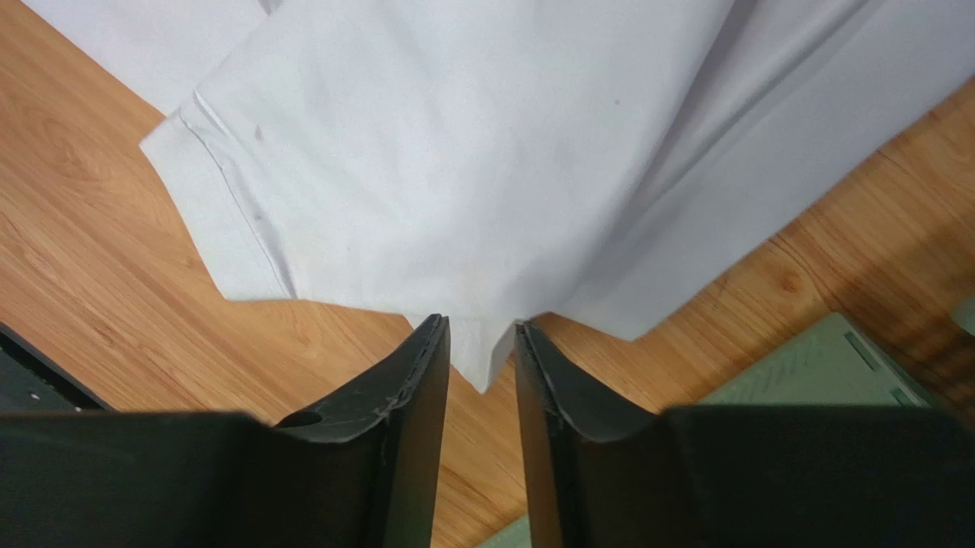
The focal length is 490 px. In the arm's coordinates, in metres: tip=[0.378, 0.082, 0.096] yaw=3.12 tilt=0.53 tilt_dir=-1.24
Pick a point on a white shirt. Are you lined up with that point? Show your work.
White shirt: at (458, 137)
Spot straight below the gripper: (506, 269)
Offset right in the image ~ -0.019 m
Offset up in the image ~ 0.050 m
Image right, in the arm's axes = (cos(yaw), sin(yaw)) = (cos(3.12), sin(3.12)) = (-1.000, 0.022)
Image up, in the arm's axes = (-sin(yaw), cos(yaw)) = (-0.022, -1.000)
Move = offset right * image right + offset up * image up = -0.019 * (-1.000, 0.022) + 0.050 * (-0.022, -1.000) = (0.018, -0.050) m
New position = tip + move = (0.378, 0.082) + (0.018, -0.050) = (0.396, 0.032) m
Distance to move = sqrt(0.018**2 + (-0.050)**2) = 0.053 m
Lined up (within 0.02 m)? 0.053 >= 0.02, so no
